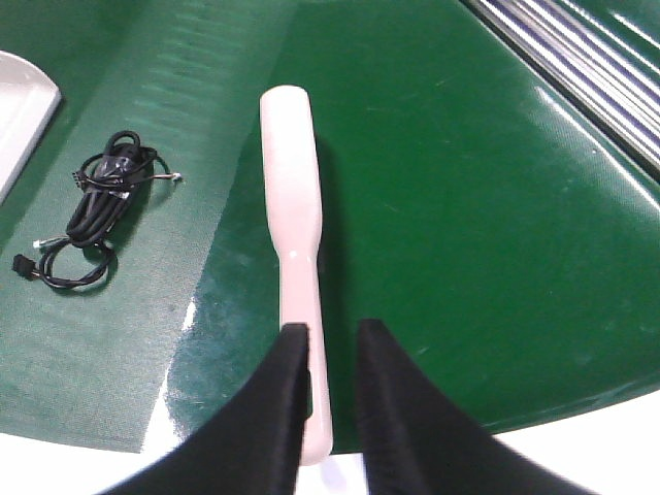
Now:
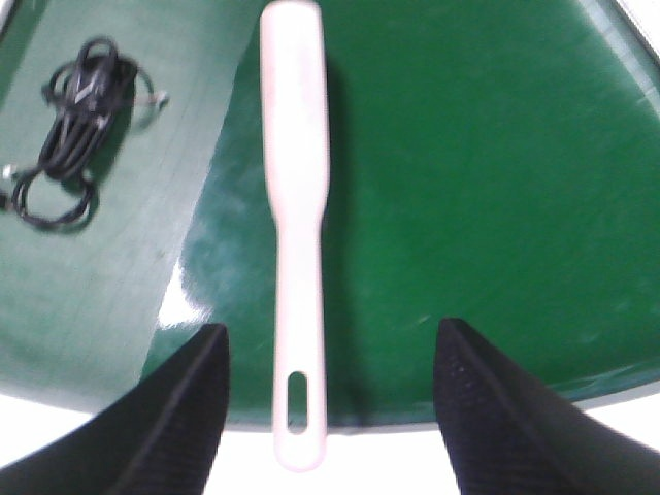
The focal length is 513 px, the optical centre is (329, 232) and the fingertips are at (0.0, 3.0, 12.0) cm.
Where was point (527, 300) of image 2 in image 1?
[519, 326]
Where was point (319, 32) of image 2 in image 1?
[308, 107]
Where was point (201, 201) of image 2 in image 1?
[209, 259]
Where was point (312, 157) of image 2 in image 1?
[307, 198]
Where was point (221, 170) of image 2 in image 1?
[227, 232]
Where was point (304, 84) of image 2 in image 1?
[298, 143]
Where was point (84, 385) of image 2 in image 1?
[95, 433]
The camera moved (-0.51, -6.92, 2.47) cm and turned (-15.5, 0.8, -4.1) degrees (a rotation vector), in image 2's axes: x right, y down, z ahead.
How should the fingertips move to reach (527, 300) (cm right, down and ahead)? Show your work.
Same point in image 1: (519, 326)
Lens distortion: small
Corrected for the turn = (519, 326) rotated by (15.5, -0.8, 4.1) degrees = (506, 199)
Shift in y = 199 - 300 = -101 px
Pixels from centre = 199 - 232 = -33 px
Depth = (focal length * move down - pixels from centre * move ahead) / shift = (513 * (-6.92) - (-33) * 2.47) / (-101) = (-3549.96 - (-81.51)) / (-101) = -3468.45 / (-101) = 34.3 cm
Right of the camera = (x - centre x) * depth / focal length = (527 - 329) * 34.3 / 513 = 13.2 cm
Down from the camera = (y - centre y) * depth / focal length = (300 - 232) * 34.3 / 513 = 4.5 cm
Offset = (right, down, depth) - fingertips = (13.2, 4.5, 34.3) - (0.0, 3.0, 12.0) = (13.2, 1.5, 22.3) cm
Would the fingertips close on that exact spot? no
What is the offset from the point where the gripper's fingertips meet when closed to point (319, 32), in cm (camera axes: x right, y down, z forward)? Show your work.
Same point in image 1: (308, 107)
Lens distortion: small
Corrected for the turn = (308, 107) rotated by (15.5, -0.8, 4.1) degrees = (313, -56)
Shift in y = -56 - 32 = -88 px
Pixels from centre = -56 - 232 = -288 px
Depth = (focal length * move down - pixels from centre * move ahead) / shift = (513 * (-6.92) - (-288) * 2.47) / (-88) = (-3549.96 - (-711.36)) / (-88) = -2838.6 / (-88) = 32.3 cm
Right of the camera = (x - centre x) * depth / focal length = (319 - 329) * 32.3 / 513 = -0.6 cm
Down from the camera = (y - centre y) * depth / focal length = (32 - 232) * 32.3 / 513 = -12.6 cm
Offset = (right, down, depth) - fingertips = (-0.6, -12.6, 32.3) - (0.0, 3.0, 12.0) = (-0.6, -15.6, 20.3) cm
Would the fingertips close on that exact spot? no
